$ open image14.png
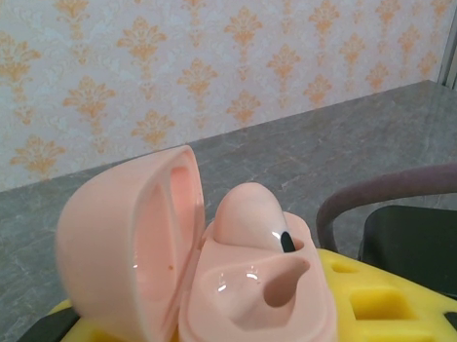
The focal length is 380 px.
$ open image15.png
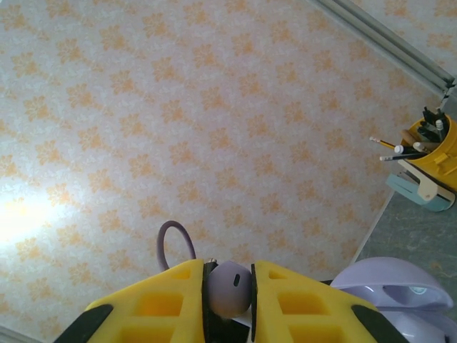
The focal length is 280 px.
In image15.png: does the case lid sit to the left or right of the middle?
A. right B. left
A
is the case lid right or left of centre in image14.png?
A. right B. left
B
